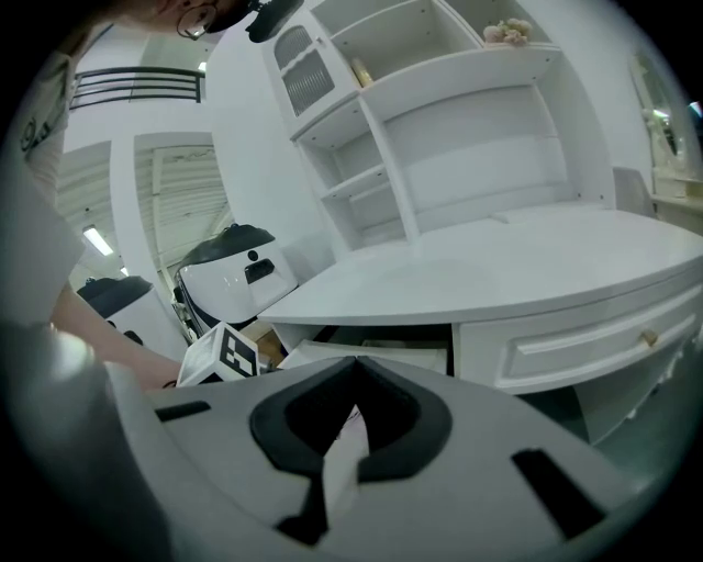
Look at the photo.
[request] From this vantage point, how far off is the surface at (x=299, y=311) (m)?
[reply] I'd estimate 0.293 m.
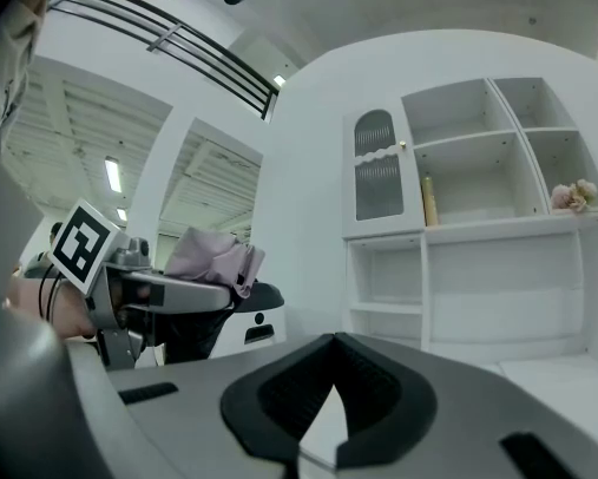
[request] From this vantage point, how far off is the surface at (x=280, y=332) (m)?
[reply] I'd estimate 0.860 m.
